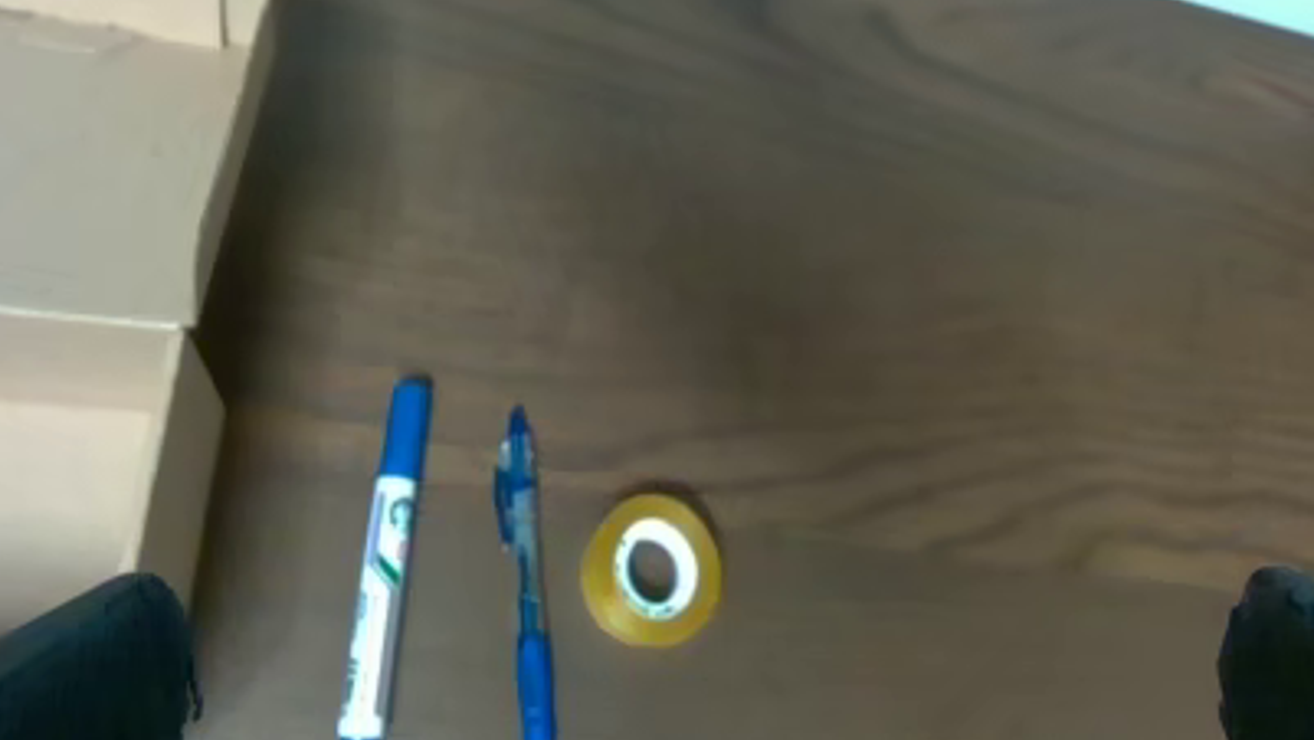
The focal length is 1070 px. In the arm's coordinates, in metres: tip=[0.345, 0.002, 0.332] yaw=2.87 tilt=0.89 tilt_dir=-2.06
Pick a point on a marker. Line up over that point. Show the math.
Marker: at (385, 574)
Where the gripper would land: (462, 735)
Offset right in the picture ≈ -0.035 m
Offset up in the picture ≈ 0.055 m
Picture right, in the arm's axes = (cos(yaw), sin(yaw)) = (cos(2.87), sin(2.87)) = (-0.963, 0.268)
Picture up, in the arm's axes = (-sin(yaw), cos(yaw)) = (-0.268, -0.963)
Move = offset right × picture right + offset up × picture up = -0.035 × (-0.963, 0.268) + 0.055 × (-0.268, -0.963) = (0.019, -0.062) m
Target = tip + move = (0.345, 0.002) + (0.019, -0.062) = (0.364, -0.060) m
Distance to move = √(0.019² + (-0.062)²) = 0.065 m
Lined up already (within 0.02 m)? 0.065 ≥ 0.02, so no
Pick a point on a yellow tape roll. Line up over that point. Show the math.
Yellow tape roll: at (647, 620)
Where the gripper would land: (462, 735)
Offset right in the picture ≈ 0.065 m
Offset up in the picture ≈ 0.042 m
Picture right, in the arm's axes = (cos(yaw), sin(yaw)) = (cos(2.87), sin(2.87)) = (-0.963, 0.268)
Picture up, in the arm's axes = (-sin(yaw), cos(yaw)) = (-0.268, -0.963)
Move = offset right × picture right + offset up × picture up = 0.065 × (-0.963, 0.268) + 0.042 × (-0.268, -0.963) = (-0.074, -0.023) m
Target = tip + move = (0.345, 0.002) + (-0.074, -0.023) = (0.271, -0.021) m
Distance to move = √((-0.074)² + (-0.023)²) = 0.077 m
Lined up already (within 0.02 m)? 0.077 ≥ 0.02, so no
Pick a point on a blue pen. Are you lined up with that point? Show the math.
Blue pen: at (516, 456)
Where the gripper would land: (462, 735)
Offset right in the picture ≈ 0.010 m
Offset up in the picture ≈ 0.105 m
Picture right, in the arm's axes = (cos(yaw), sin(yaw)) = (cos(2.87), sin(2.87)) = (-0.963, 0.268)
Picture up, in the arm's axes = (-sin(yaw), cos(yaw)) = (-0.268, -0.963)
Move = offset right × picture right + offset up × picture up = 0.010 × (-0.963, 0.268) + 0.105 × (-0.268, -0.963) = (-0.038, -0.098) m
Target = tip + move = (0.345, 0.002) + (-0.038, -0.098) = (0.307, -0.096) m
Distance to move = √((-0.038)² + (-0.098)²) = 0.105 m
Lined up (within 0.02 m)? 0.105 ≥ 0.02, so no
